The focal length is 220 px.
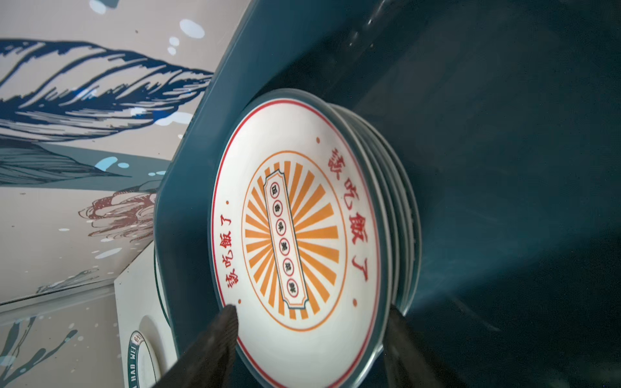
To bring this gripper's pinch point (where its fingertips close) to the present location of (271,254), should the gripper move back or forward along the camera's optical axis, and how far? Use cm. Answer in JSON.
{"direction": "forward", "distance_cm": 6.7}

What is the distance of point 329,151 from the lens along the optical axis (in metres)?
0.117

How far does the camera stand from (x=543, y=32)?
4.05 inches

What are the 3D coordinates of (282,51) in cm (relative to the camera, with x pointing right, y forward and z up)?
(-1.8, 15.2, 9.1)

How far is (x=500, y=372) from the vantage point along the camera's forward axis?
0.370ft

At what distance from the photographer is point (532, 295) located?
106mm

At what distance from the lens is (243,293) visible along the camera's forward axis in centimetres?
18.4

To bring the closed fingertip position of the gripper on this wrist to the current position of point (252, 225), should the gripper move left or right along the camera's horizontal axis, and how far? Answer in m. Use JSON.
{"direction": "left", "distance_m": 0.045}

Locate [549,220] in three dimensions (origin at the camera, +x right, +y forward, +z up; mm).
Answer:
(113, 103, -13)

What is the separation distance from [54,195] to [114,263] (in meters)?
0.362

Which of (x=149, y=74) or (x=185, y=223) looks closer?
(x=149, y=74)

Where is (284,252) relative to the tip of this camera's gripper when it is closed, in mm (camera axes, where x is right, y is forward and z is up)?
(-16, 57, 10)

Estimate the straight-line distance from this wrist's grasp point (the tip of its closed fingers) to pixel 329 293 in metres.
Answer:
0.031

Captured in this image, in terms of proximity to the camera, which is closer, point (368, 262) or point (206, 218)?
point (368, 262)

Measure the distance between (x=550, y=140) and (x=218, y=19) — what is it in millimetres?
204

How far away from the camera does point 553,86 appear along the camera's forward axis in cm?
10.2

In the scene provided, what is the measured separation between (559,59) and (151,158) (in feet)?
1.099

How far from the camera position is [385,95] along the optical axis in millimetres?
150

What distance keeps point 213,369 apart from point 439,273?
125 mm

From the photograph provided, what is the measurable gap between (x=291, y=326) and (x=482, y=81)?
17.7cm

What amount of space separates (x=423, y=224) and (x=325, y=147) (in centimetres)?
7.7

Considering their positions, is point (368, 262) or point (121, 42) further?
point (121, 42)

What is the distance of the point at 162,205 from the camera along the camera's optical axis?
0.221 m

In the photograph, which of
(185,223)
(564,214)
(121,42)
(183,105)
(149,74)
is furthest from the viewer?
(185,223)

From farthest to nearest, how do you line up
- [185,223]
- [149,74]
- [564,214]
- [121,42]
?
[185,223] → [149,74] → [121,42] → [564,214]

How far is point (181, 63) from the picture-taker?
0.170 metres

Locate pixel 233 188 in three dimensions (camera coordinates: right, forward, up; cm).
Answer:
(-6.7, 19.3, 0.2)
